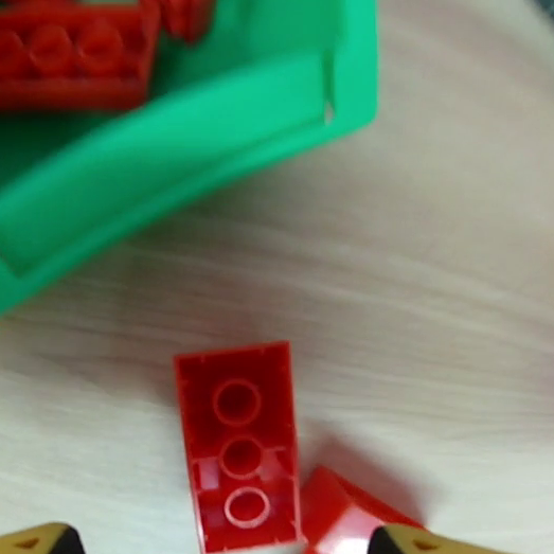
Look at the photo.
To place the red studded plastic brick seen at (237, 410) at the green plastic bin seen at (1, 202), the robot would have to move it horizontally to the left in the image.
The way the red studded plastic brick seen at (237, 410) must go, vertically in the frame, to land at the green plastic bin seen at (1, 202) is up.
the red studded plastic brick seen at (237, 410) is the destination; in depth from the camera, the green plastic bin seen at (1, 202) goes farther
